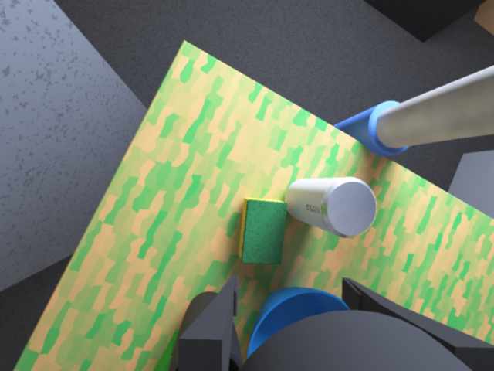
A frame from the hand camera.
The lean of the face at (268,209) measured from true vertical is 90°.
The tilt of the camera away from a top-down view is 10°.
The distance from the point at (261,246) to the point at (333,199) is 126 mm.
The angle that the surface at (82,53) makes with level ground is 90°.
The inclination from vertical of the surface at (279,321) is 90°.
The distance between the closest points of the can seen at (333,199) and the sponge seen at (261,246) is 7 mm.
